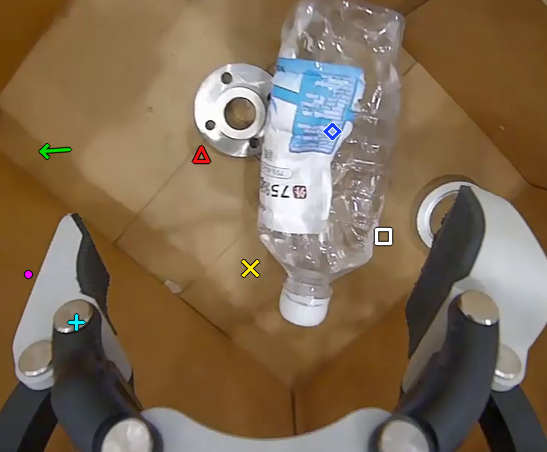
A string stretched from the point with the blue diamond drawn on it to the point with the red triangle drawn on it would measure 0.096 m.
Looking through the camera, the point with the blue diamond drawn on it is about 0.188 m away.
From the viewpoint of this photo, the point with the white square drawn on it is 0.258 m away.
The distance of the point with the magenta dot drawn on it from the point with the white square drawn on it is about 0.208 m.
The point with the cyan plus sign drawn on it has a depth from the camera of 0.082 m.
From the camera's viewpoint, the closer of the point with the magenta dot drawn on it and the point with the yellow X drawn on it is the point with the magenta dot drawn on it.
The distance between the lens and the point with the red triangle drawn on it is 0.244 m.
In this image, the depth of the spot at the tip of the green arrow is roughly 0.244 m.
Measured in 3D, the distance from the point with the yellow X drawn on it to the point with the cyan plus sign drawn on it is 0.190 m.
